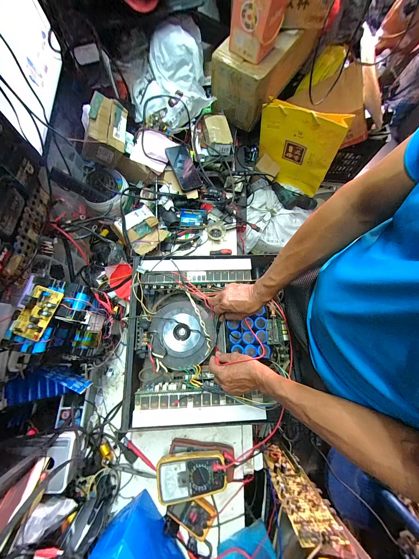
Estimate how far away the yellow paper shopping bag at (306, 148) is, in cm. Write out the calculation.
Edge pixels: (262, 109), (350, 127)
Physical size ≈ 35.6 cm
Apparent size = √((350 - 262)² + (127 - 109)²) = 90 px
Focal length ≈ 210 px
Depth = focal length × physical size / apparent size = 210 × 35.6 / 90 = 83.1 cm
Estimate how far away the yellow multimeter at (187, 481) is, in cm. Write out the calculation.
Edge pixels: (156, 480), (227, 480)
Physical size ≈ 17.1 cm
Apparent size = 227 - 156 = 71 px
Depth = focal length × physical size / apparent size = 210 × 17.1 / 71 = 50.6 cm
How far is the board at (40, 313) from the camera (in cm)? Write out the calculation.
Edge pixels: (51, 288), (22, 337)
Physical size ≈ 10.6 cm
Apparent size = √((51 - 22)² + (337 - 288)²) = 57 px
Depth = focal length × physical size / apparent size = 210 × 10.6 / 57 = 39.1 cm
